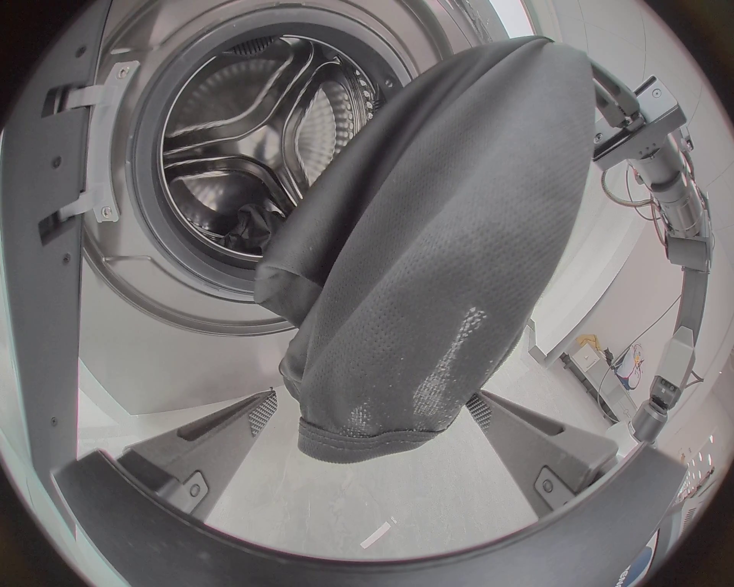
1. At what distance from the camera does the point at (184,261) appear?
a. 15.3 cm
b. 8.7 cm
a. 15.3 cm
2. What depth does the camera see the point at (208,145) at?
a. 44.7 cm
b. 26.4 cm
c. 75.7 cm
b. 26.4 cm
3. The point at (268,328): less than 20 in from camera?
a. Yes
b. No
a. Yes
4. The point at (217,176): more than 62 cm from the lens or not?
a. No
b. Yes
a. No
